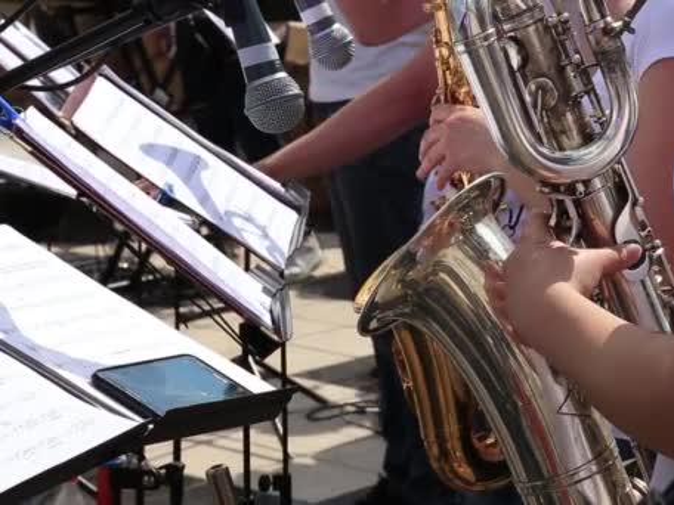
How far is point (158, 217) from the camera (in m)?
2.394
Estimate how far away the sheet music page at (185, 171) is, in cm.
262.8
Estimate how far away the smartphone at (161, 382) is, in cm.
198.8
